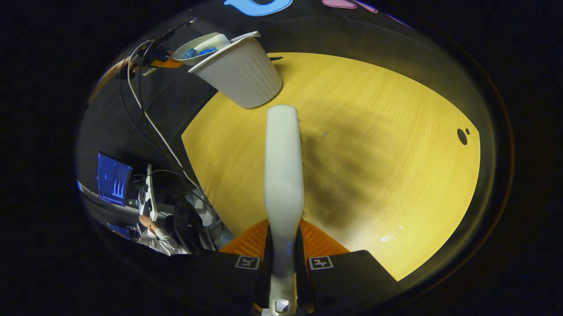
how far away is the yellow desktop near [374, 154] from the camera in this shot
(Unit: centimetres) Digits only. 18.8
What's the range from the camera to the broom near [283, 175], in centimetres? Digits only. 9.8
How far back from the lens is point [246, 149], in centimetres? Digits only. 29.5
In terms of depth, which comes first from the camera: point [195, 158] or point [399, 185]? point [399, 185]
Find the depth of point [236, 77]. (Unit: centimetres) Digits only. 21.2
